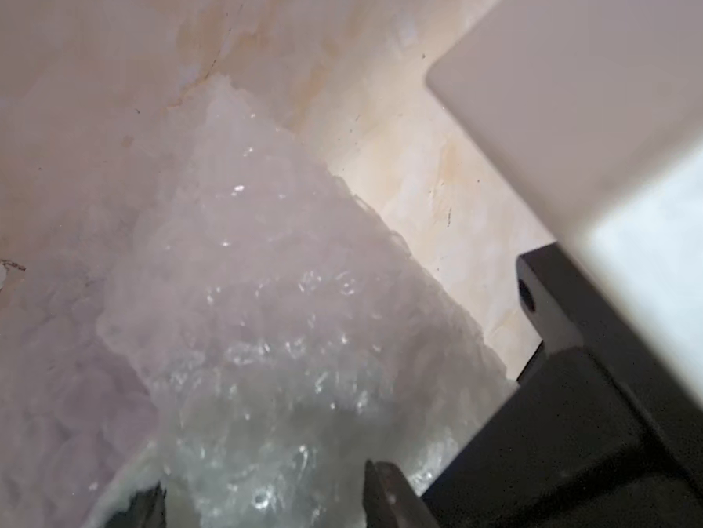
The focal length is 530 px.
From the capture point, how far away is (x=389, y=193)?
247mm

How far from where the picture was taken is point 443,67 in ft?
0.21

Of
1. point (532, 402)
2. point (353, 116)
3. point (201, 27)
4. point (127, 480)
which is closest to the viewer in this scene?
point (127, 480)

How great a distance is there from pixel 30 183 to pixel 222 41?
0.08 meters

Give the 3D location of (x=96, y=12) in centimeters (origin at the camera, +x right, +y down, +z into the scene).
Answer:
(-7.3, -6.7, 13.5)

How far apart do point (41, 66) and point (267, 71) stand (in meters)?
0.08

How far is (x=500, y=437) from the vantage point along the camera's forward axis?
112 mm

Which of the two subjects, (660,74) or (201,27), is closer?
(660,74)

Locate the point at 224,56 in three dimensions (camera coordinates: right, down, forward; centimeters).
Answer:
(-4.4, -6.6, 16.9)

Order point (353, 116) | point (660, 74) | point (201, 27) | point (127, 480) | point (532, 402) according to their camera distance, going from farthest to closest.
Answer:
point (353, 116) → point (201, 27) → point (532, 402) → point (127, 480) → point (660, 74)

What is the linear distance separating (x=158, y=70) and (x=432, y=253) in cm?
16.8

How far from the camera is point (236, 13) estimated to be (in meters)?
0.17

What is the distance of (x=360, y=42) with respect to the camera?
0.715 ft

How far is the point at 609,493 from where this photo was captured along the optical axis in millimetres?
100

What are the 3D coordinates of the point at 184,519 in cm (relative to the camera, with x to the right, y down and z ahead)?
(-3.2, 4.4, 9.8)

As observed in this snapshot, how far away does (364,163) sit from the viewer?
0.759ft

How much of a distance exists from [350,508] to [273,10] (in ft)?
0.49

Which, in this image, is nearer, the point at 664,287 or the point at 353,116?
the point at 664,287

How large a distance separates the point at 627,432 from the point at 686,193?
0.07m

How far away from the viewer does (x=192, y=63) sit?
16.1cm

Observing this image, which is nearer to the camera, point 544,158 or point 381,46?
point 544,158

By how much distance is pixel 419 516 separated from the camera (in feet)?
0.29

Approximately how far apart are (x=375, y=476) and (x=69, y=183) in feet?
0.35
